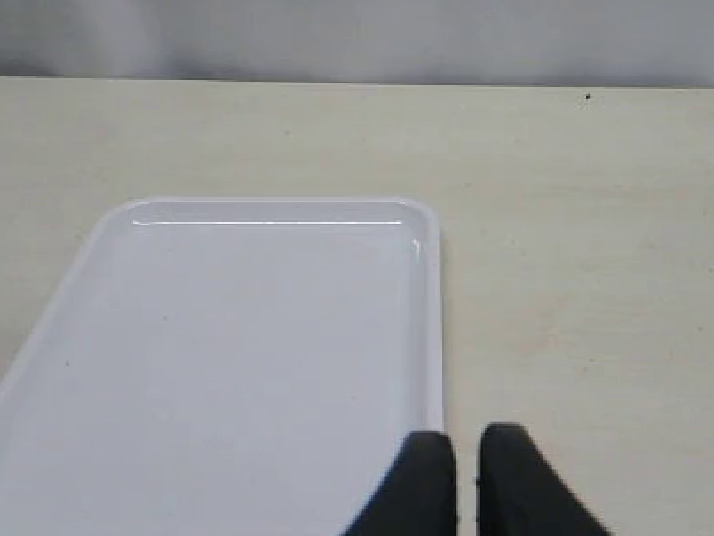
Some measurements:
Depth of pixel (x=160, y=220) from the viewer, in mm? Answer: 553 millimetres.
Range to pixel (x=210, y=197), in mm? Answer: 587 millimetres.
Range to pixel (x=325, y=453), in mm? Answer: 386 millimetres.
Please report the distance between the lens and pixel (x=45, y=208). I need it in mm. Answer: 576 millimetres.
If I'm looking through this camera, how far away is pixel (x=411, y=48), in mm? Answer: 733 millimetres.
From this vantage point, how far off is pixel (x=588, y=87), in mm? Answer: 738 millimetres.
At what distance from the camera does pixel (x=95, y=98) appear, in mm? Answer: 733 millimetres.
